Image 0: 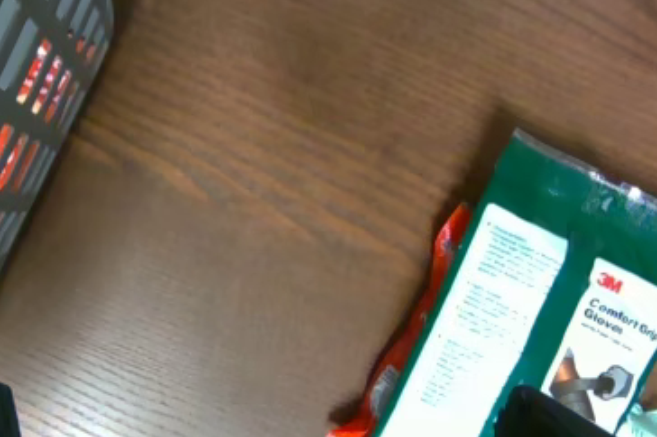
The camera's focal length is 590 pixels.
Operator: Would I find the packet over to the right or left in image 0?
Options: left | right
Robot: right
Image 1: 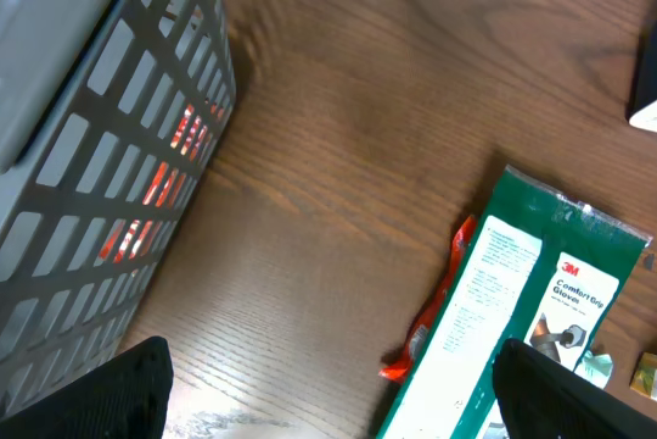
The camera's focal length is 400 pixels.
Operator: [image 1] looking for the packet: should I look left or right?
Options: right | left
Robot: right
